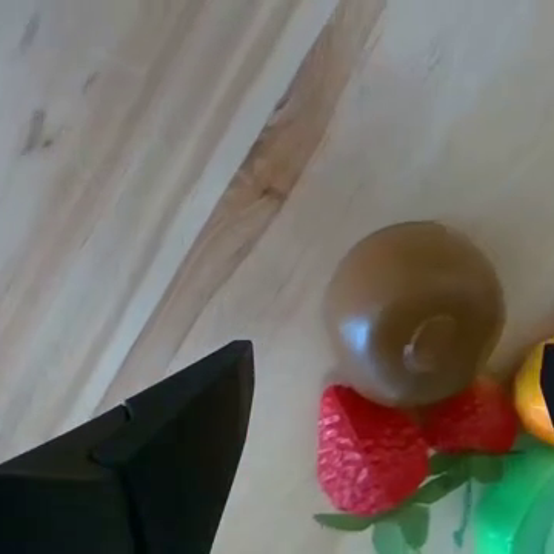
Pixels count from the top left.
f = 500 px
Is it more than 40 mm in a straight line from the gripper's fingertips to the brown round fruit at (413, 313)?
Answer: no
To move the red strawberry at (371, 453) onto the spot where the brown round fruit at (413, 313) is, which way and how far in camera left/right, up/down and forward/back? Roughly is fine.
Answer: right by 10 mm; up by 37 mm; back by 9 mm
